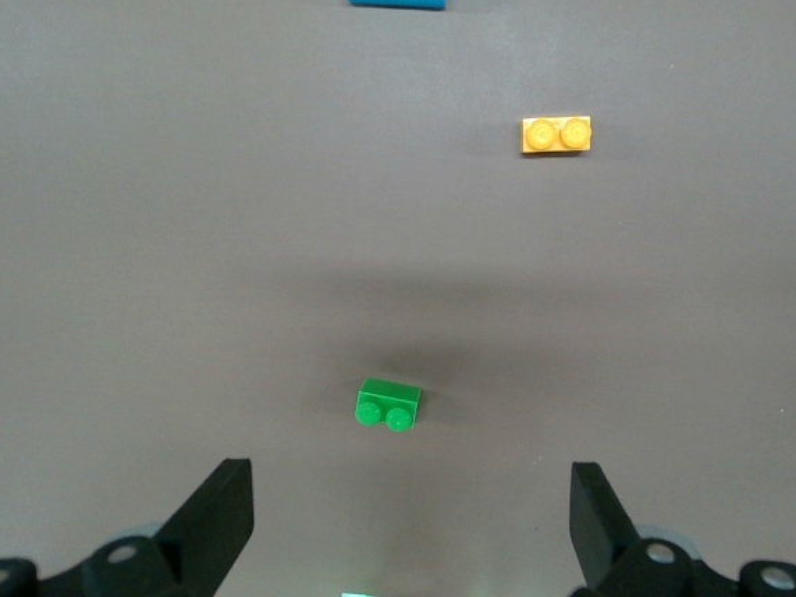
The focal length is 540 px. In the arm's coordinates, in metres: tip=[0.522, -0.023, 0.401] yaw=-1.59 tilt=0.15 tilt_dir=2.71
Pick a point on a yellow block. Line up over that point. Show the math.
Yellow block: at (544, 134)
Spot straight below the gripper: (462, 239)
Gap right in the picture ≈ 0.077 m
Gap up in the picture ≈ 0.104 m
Picture right, in the arm's axes = (cos(yaw), sin(yaw)) = (cos(-1.59), sin(-1.59)) = (-0.019, -1.000)
Picture up, in the arm's axes = (-sin(yaw), cos(yaw)) = (1.000, -0.019)
Move = gap right × picture right + gap up × picture up = 0.077 × (-0.019, -1.000) + 0.104 × (1.000, -0.019) = (0.103, -0.079) m
Goal = tip + move = (0.522, -0.023) + (0.103, -0.079) = (0.625, -0.102) m
Length of the move = √(0.103² + (-0.079)²) = 0.130 m
Lined up to begin with (within 0.02 m)? 0.130 ≥ 0.02, so no
